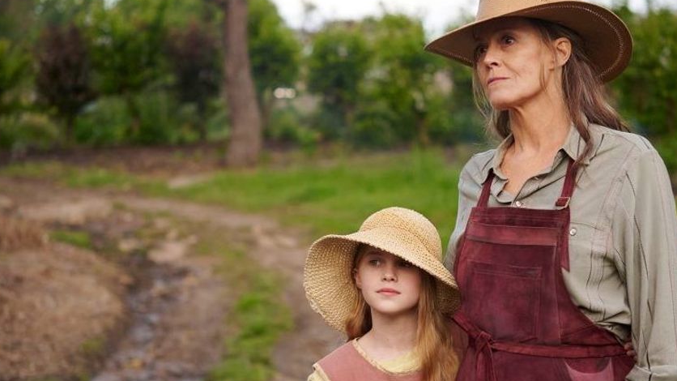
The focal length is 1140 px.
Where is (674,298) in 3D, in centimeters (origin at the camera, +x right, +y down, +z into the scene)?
(70, 23, 237)

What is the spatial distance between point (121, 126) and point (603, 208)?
20289 millimetres

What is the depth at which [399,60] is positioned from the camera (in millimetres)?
18571

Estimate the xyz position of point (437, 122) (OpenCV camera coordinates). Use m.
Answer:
(1.64, -1.13, 18.83)

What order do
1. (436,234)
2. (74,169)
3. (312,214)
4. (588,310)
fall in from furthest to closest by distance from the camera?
(74,169)
(312,214)
(436,234)
(588,310)

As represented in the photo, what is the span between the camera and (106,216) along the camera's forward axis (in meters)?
13.1

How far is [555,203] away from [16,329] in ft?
19.7

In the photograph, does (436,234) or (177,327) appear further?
(177,327)

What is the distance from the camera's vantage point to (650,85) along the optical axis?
525 inches

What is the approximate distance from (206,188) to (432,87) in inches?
191

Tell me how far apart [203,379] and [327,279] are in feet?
14.9

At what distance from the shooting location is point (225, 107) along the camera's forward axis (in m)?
24.2

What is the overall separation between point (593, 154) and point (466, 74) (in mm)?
15650

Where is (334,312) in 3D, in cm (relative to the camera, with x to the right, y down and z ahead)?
(-1, 32, 300)

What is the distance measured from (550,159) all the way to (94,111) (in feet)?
68.4

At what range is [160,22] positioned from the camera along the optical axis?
20998 millimetres

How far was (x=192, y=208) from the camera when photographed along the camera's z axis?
1407 centimetres

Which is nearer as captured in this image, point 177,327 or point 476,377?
point 476,377

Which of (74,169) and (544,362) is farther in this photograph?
(74,169)

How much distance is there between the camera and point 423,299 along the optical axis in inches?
110

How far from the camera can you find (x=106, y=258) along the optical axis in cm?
1090

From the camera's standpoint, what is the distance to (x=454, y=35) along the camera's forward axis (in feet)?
9.35

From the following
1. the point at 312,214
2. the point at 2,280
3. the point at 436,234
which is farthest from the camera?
the point at 312,214
